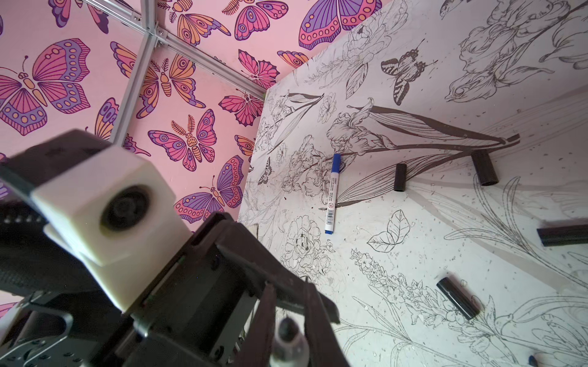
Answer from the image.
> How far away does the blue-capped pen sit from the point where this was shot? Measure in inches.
15
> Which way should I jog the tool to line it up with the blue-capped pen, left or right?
right
